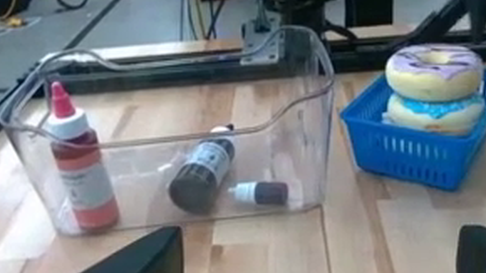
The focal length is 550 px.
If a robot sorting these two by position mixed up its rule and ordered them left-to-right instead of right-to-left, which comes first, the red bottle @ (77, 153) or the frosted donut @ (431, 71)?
the red bottle
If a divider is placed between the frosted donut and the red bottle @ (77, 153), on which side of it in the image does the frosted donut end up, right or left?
right
